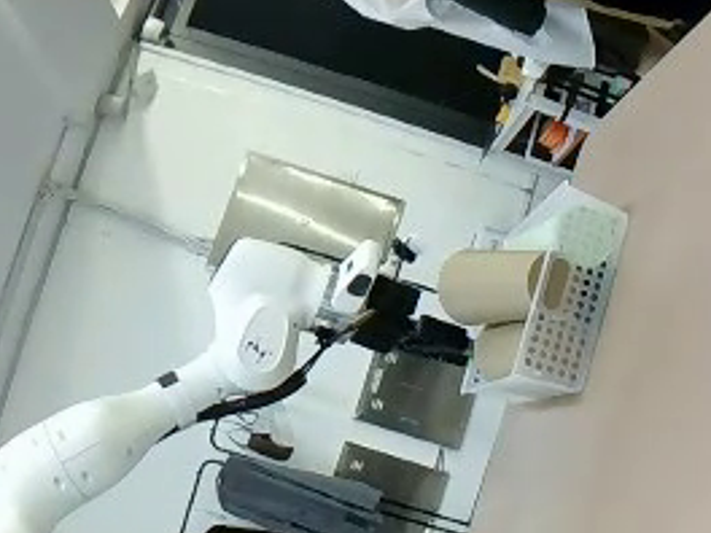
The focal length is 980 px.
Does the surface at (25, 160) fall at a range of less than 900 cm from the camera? Yes
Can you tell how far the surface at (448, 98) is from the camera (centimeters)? Approximately 438.1 cm
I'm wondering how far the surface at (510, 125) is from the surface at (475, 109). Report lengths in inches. Approximately 38.6 in
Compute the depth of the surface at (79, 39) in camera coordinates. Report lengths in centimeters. Approximately 384.5 cm
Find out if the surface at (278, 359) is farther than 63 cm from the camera Yes
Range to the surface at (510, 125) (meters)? Approximately 3.417 m
